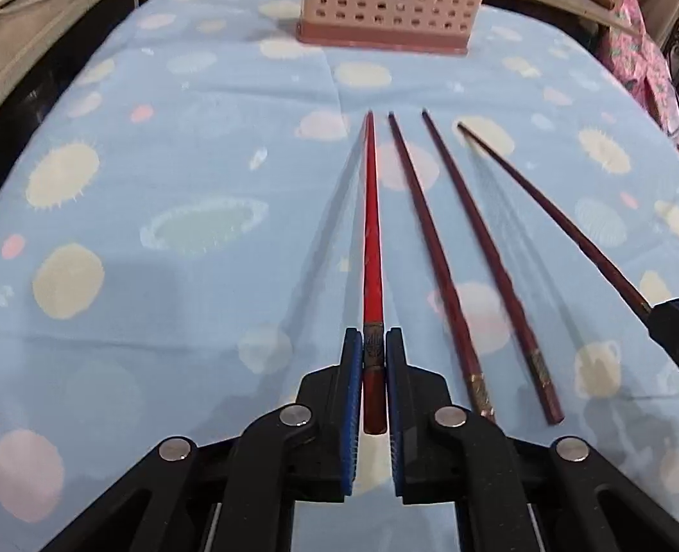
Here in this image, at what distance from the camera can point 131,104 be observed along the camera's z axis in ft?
0.86

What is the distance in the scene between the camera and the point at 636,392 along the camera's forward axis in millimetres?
174

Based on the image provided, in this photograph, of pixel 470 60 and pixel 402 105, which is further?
pixel 470 60

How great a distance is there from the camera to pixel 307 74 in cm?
30.2

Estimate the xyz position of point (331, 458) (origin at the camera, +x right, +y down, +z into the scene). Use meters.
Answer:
(-0.002, 0.035, 0.070)

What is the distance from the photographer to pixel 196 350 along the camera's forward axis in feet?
0.57

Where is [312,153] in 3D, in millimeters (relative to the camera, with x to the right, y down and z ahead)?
(-19, -79, 249)

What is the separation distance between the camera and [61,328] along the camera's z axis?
0.548ft

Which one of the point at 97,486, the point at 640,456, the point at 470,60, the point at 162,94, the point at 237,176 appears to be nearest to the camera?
the point at 97,486

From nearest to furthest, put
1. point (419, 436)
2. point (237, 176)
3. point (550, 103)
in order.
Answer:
1. point (419, 436)
2. point (237, 176)
3. point (550, 103)

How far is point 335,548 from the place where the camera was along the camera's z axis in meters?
0.13

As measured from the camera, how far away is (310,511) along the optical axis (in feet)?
0.46

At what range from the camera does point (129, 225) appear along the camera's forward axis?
8.07 inches

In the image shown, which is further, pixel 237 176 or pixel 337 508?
pixel 237 176

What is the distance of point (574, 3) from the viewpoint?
60.5 cm

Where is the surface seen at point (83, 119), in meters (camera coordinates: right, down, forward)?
(-0.211, -0.118, 0.251)

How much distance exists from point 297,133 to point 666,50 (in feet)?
5.11

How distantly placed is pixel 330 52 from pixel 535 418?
343 millimetres

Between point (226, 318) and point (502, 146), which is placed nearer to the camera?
point (226, 318)

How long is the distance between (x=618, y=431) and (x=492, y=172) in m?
0.19

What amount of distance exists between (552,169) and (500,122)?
2.44 inches

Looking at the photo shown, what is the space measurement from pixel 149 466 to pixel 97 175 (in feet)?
0.75

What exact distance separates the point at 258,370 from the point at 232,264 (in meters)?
0.06
